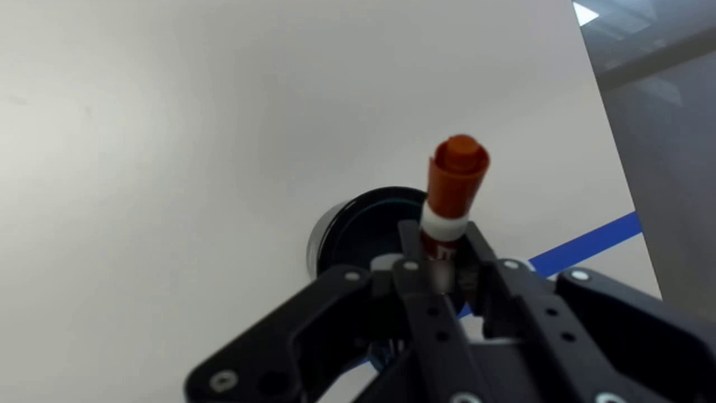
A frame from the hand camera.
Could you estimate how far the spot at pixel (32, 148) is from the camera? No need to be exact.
284mm

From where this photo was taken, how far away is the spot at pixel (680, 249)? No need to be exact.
1170mm

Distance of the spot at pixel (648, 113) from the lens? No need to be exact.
1115mm

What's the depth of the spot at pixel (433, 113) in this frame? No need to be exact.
362mm

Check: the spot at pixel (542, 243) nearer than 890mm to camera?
yes

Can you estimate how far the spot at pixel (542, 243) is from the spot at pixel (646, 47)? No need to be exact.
947mm

